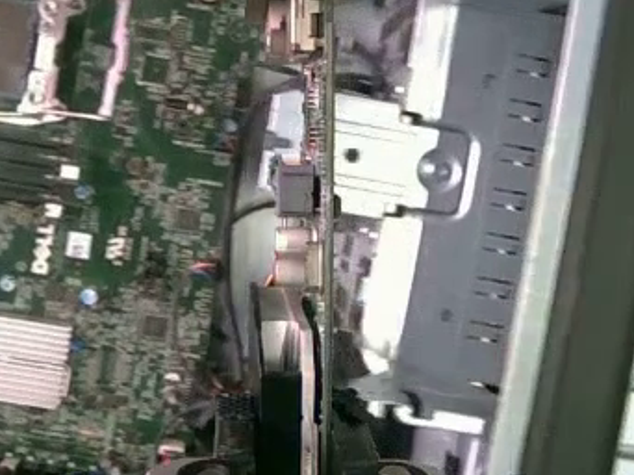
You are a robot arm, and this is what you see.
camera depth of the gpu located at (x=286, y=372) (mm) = 140
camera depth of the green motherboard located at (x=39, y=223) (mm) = 370
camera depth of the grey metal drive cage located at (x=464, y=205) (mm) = 313
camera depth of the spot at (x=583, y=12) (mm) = 242
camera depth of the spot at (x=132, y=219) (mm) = 376
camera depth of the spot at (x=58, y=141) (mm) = 366
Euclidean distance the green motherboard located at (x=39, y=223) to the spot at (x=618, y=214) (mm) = 272
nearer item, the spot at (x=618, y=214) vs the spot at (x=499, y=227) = spot at (x=618, y=214)
